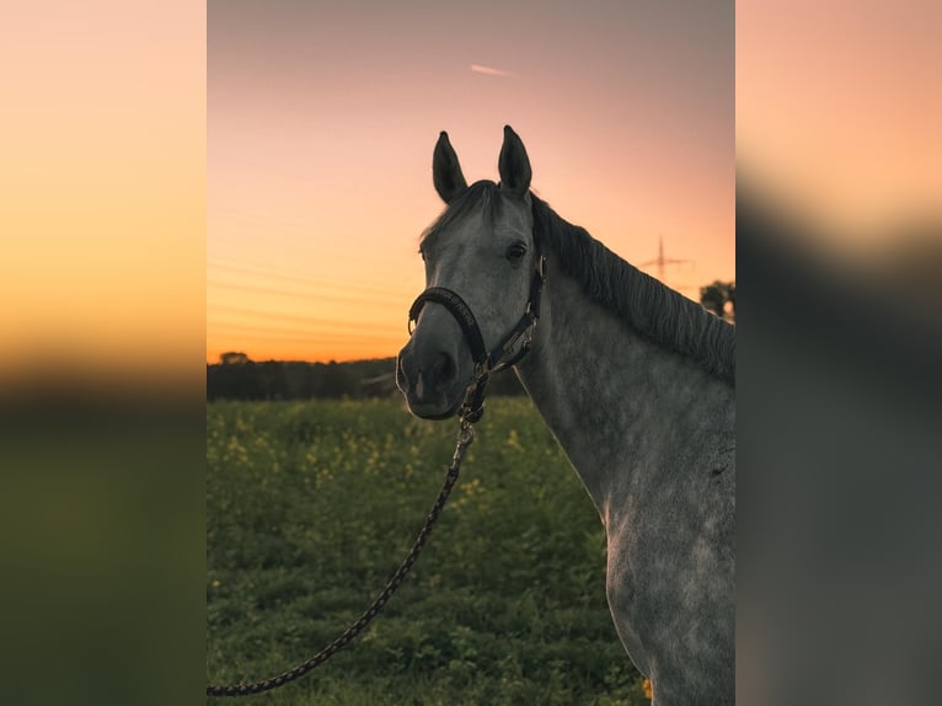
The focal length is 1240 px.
The 3D distance between the halter near column 478, row 341 and the lead rope near column 381, row 597 comes to 0.58 m.
